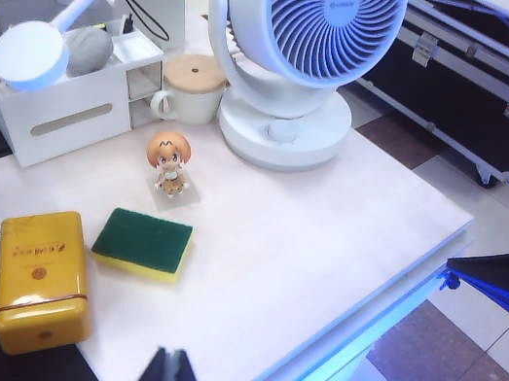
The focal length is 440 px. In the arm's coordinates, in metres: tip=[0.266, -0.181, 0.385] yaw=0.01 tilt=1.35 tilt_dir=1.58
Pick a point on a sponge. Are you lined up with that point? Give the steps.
Sponge: at (141, 244)
Going straight down, the gripper lands: below the image
Gap right in the image ≈ -0.076 m
Gap up in the image ≈ 0.293 m
Image right, in the arm's axes = (cos(yaw), sin(yaw)) = (cos(0.01), sin(0.01)) = (1.000, 0.010)
Image up, in the arm's axes = (-sin(yaw), cos(yaw)) = (-0.010, 1.000)
Move = gap right × image right + gap up × image up = -0.076 × (1.000, 0.010) + 0.293 × (-0.010, 1.000) = (-0.079, 0.292) m
Target = tip + move = (0.266, -0.181) + (-0.079, 0.292) = (0.187, 0.111) m
Length of the move = √((-0.079)² + 0.292²) = 0.302 m
Lined up (within 0.02 m)? 0.302 ≥ 0.02, so no
